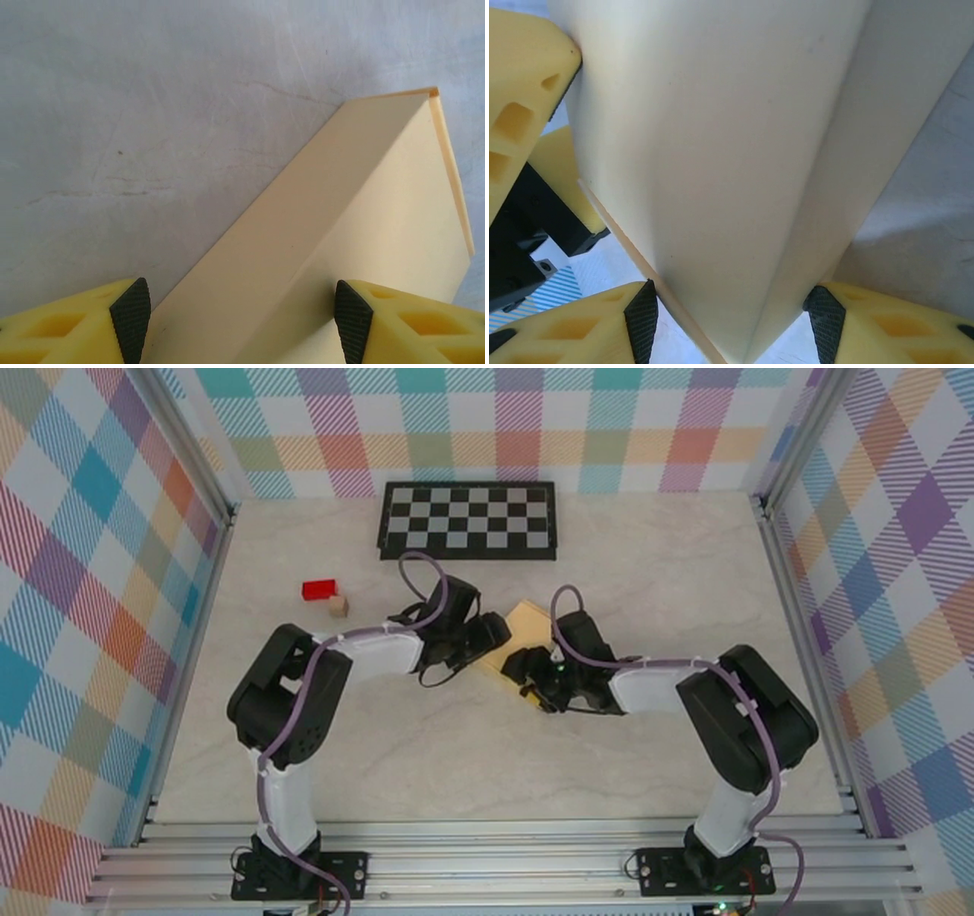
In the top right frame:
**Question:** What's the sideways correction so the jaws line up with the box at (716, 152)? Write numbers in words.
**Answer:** four millimetres left

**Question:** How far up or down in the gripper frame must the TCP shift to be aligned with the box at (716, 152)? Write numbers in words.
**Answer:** fifty-two millimetres up

